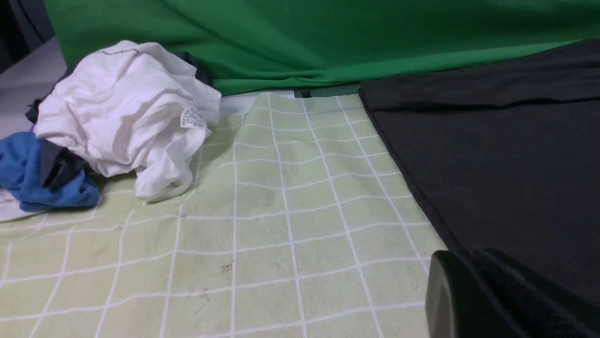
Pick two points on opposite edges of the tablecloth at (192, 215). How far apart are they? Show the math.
True span ≈ 35.8 cm
Edges: (45, 215), (424, 215)
Span in pixels = 424 - 45 = 379 px
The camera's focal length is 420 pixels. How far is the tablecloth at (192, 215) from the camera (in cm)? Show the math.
Distance from the camera = focal length * true span / span in pixels = 420 * 35.8 / 379 = 39.7 cm
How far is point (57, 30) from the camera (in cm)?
58.3
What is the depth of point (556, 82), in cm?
55.2
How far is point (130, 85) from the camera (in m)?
0.45
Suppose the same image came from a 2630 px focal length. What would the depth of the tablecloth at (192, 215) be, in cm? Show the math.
Distance from the camera = focal length * true span / span in pixels = 2630 * 35.8 / 379 = 248.4 cm
